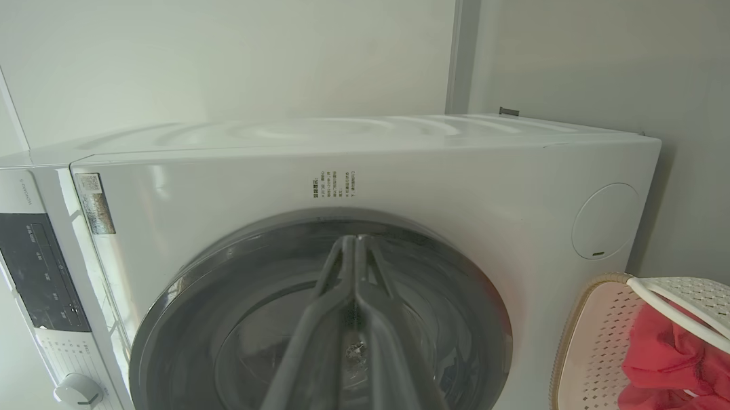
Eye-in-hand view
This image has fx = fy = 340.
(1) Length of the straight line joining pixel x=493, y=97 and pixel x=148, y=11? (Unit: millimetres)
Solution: 891 millimetres
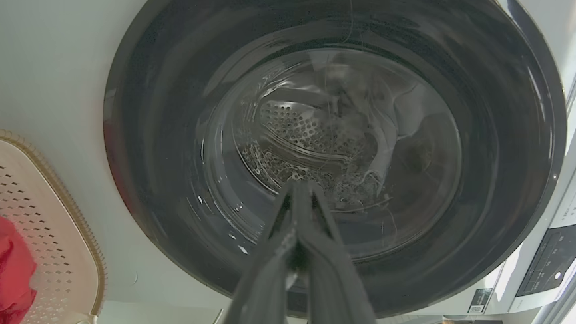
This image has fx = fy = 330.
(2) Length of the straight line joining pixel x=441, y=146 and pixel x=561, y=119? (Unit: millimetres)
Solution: 106 millimetres
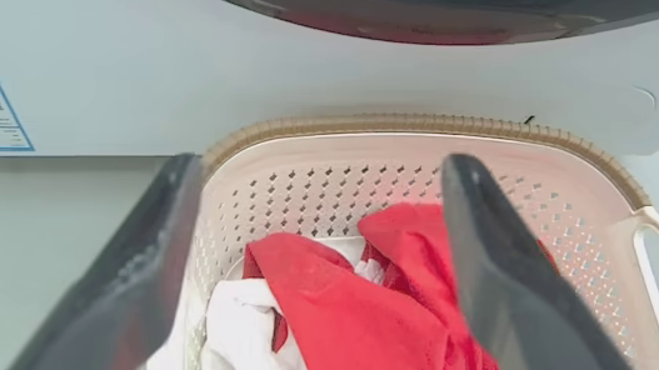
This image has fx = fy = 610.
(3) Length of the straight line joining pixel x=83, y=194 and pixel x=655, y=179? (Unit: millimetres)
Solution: 549 millimetres
